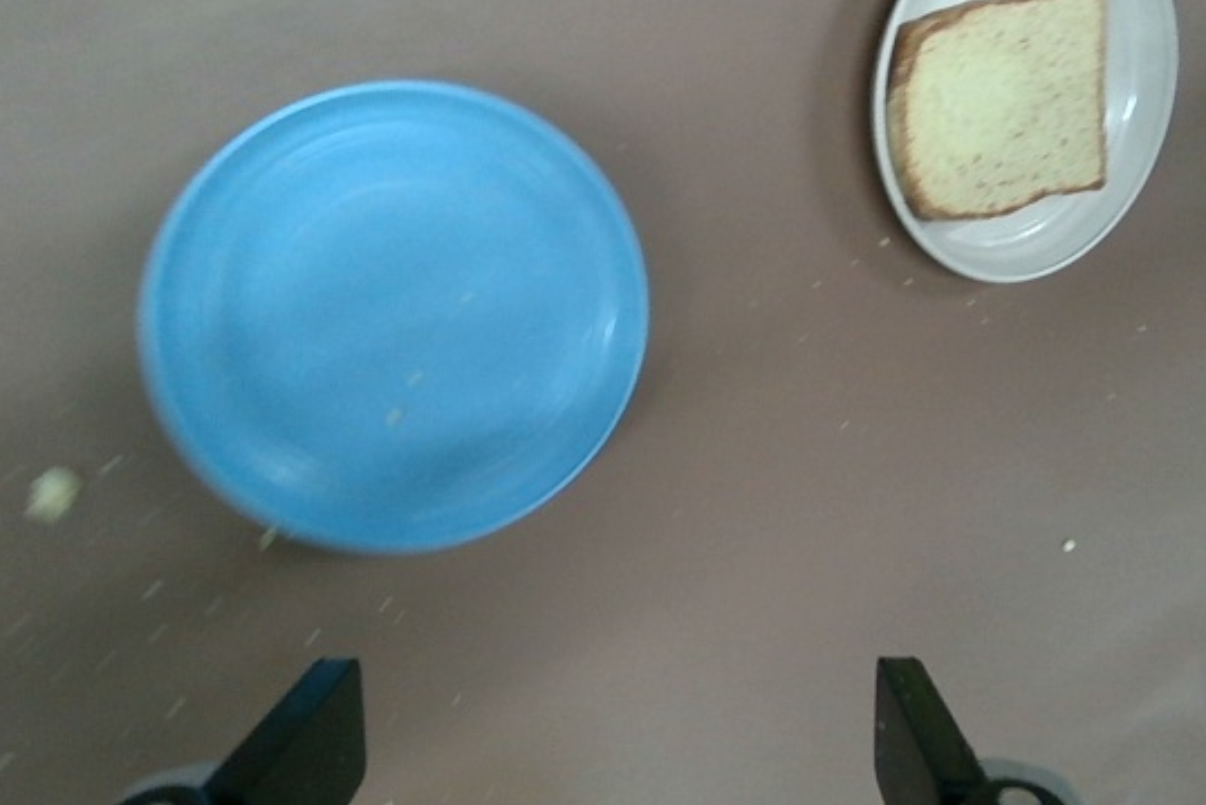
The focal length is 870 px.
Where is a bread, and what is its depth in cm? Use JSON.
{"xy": [996, 79], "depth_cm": 43.5}
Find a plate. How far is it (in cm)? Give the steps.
Pixel: (393, 315)
Edge pixels: (140, 316), (646, 316)
Size in the image = 646 - 140 = 506 px
Physical size ≈ 20.1 cm
Depth = focal length × physical size / size in the image = 870 × 20.1 / 506 = 34.6 cm
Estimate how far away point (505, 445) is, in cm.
40.4
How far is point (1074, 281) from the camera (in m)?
0.527
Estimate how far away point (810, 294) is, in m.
0.456
